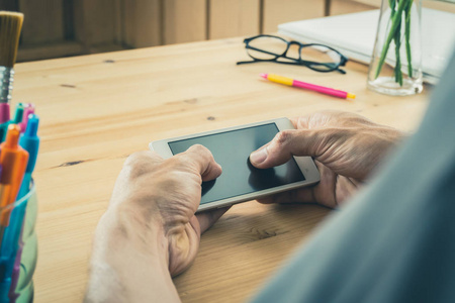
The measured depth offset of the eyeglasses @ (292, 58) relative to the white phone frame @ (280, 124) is 35 centimeters.
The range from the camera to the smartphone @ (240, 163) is 78 centimeters.
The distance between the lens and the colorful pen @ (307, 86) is 106 centimeters.
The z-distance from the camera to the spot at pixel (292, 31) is 127 centimeters.
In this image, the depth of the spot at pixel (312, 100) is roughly 102 centimeters.
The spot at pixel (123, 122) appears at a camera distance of 94 centimeters.
